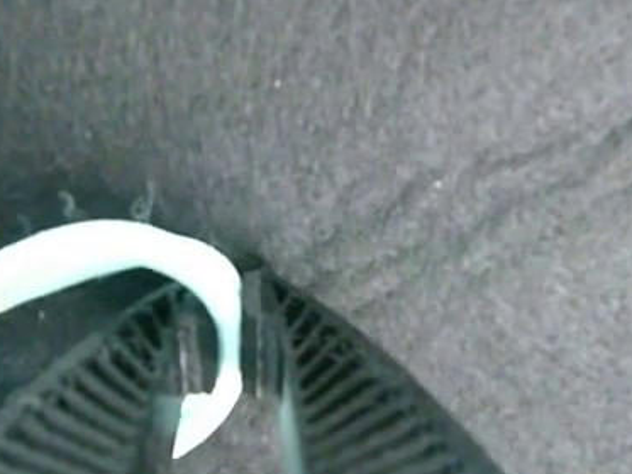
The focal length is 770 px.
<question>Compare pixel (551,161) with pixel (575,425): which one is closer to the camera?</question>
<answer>pixel (551,161)</answer>
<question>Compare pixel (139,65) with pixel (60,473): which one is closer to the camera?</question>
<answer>pixel (60,473)</answer>
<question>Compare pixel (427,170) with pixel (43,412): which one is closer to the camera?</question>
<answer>pixel (43,412)</answer>
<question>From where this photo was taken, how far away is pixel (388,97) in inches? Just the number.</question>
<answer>5.1</answer>
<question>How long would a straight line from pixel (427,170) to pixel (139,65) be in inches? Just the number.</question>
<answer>2.1</answer>
